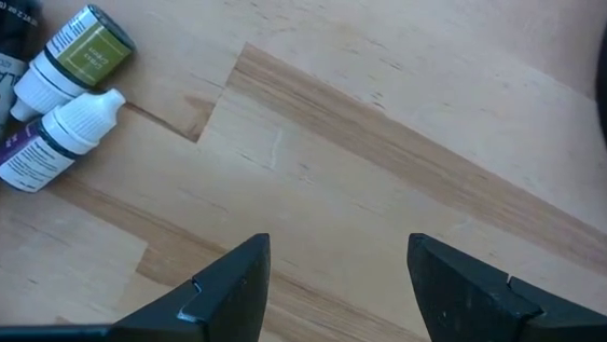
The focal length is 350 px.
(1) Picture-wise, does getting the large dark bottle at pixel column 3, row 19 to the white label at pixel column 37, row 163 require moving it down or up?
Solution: down
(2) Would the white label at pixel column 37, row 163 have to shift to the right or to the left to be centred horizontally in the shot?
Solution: right
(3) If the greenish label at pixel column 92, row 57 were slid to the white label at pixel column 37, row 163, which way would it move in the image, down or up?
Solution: down
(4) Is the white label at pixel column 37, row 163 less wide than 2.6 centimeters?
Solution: Yes.
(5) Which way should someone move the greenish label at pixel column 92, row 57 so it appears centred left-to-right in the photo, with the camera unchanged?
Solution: right
